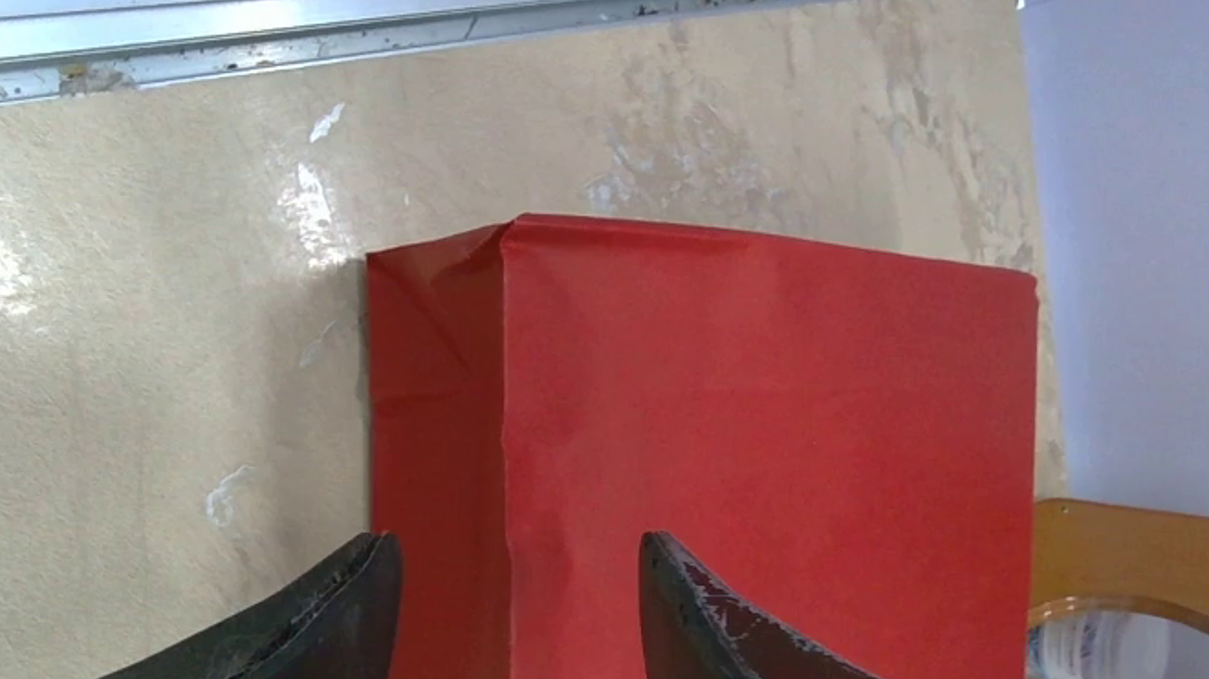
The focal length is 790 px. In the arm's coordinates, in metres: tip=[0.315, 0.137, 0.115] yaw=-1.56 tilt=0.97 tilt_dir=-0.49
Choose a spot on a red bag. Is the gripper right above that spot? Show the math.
Red bag: pixel (742, 390)
Going straight down, the gripper lands at: (329, 489)
Gap right in the picture ≈ 0.081 m
Gap up in the picture ≈ 0.029 m
Picture right, in the arm's axes = (cos(yaw), sin(yaw)) = (cos(-1.56), sin(-1.56)) = (0.011, -1.000)
Picture up, in the arm's axes = (-sin(yaw), cos(yaw)) = (1.000, 0.011)
Move = gap right × picture right + gap up × picture up = 0.081 × (0.011, -1.000) + 0.029 × (1.000, 0.011) = (0.030, -0.081) m
New position = tip + move = (0.315, 0.137) + (0.030, -0.081) = (0.345, 0.056) m
Distance to move = √(0.030² + (-0.081)²) = 0.086 m
Lined up (within 0.02 m)? 0.086 ≥ 0.02, so no
